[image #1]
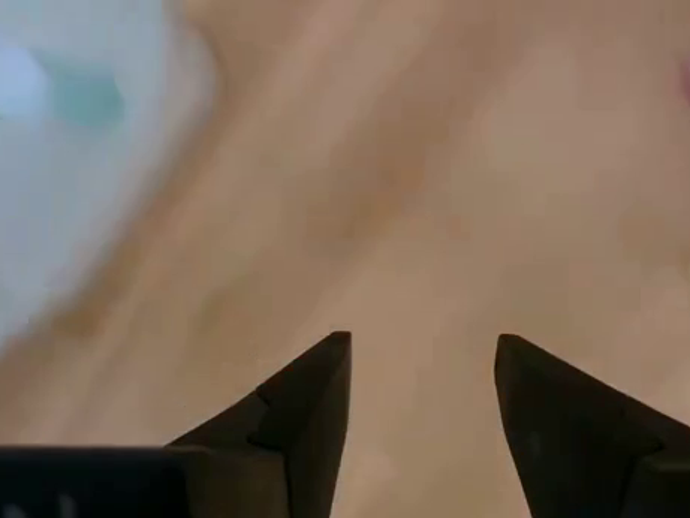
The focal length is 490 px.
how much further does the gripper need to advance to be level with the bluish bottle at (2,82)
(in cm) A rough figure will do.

About 17 cm

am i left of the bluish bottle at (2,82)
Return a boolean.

False

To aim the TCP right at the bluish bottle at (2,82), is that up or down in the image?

Up

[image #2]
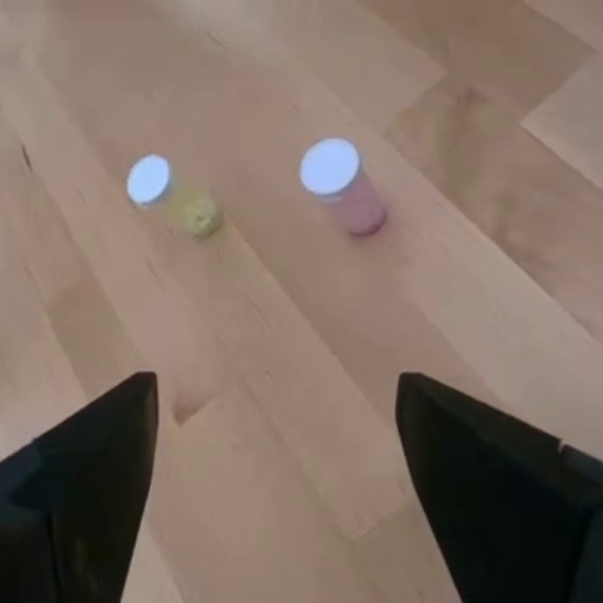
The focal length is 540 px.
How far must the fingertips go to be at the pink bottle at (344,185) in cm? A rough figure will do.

About 14 cm

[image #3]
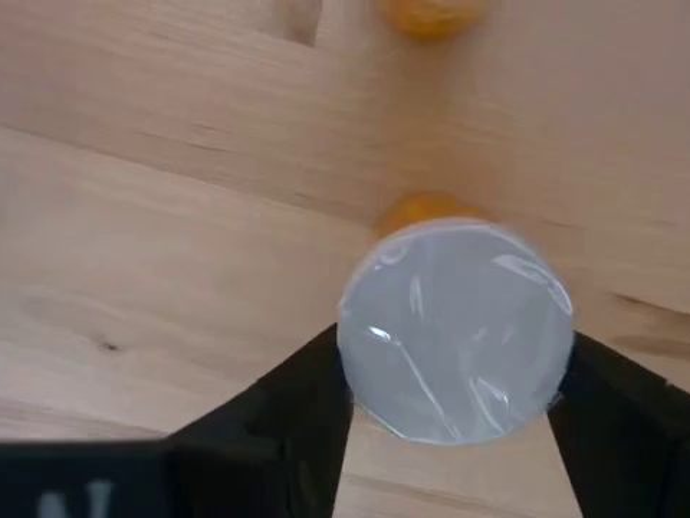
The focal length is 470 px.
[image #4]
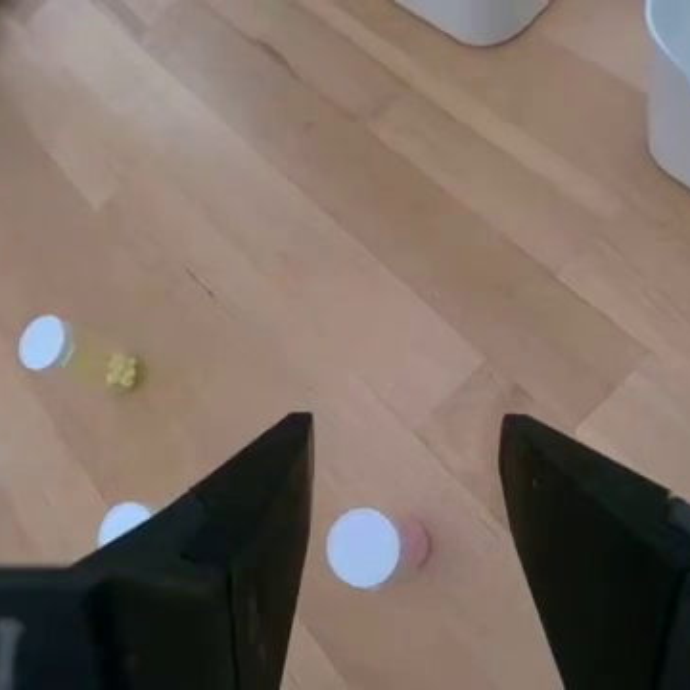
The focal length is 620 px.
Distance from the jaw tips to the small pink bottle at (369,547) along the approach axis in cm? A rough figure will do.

About 8 cm

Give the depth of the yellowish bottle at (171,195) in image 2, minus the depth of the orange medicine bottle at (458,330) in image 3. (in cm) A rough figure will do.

19 cm

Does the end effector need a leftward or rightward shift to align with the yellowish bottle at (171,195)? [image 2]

Left

